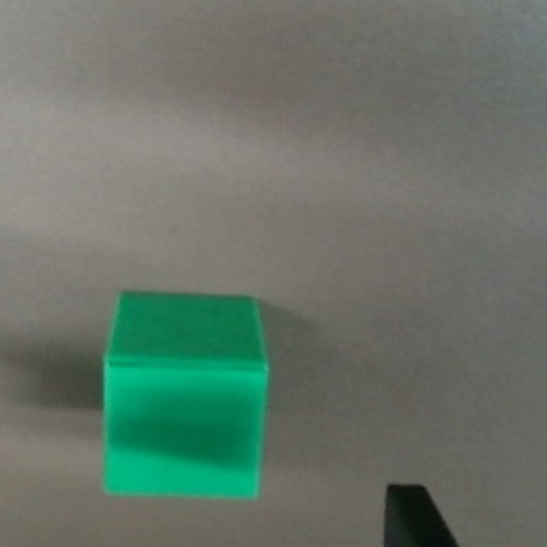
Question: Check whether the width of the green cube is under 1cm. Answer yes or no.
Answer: No.

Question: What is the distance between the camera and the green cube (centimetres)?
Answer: In camera coordinates, the green cube has a depth of 16cm.

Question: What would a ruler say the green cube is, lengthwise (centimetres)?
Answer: At full length, the green cube measures close to 5cm.

